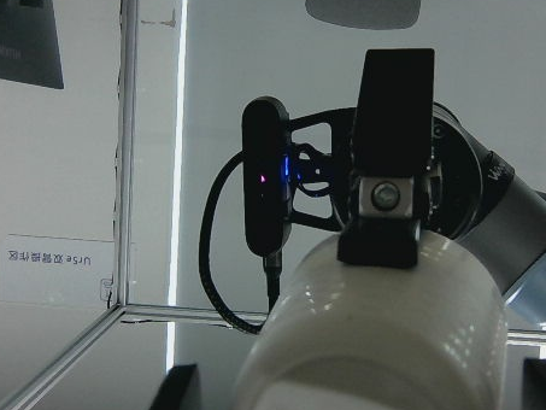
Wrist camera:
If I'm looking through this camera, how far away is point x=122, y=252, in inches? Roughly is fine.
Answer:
52 in
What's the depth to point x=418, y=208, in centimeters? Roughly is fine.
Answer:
17 cm
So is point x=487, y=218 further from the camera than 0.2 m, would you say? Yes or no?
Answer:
Yes
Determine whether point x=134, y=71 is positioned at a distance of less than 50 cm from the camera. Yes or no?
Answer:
No
